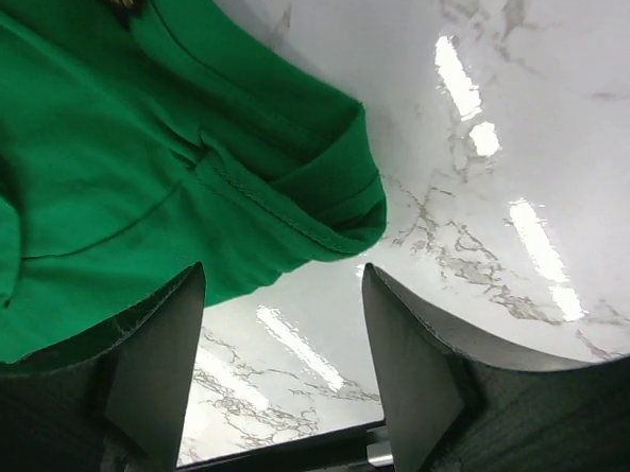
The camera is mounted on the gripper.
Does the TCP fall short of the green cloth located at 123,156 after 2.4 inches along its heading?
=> No
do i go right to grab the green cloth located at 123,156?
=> No
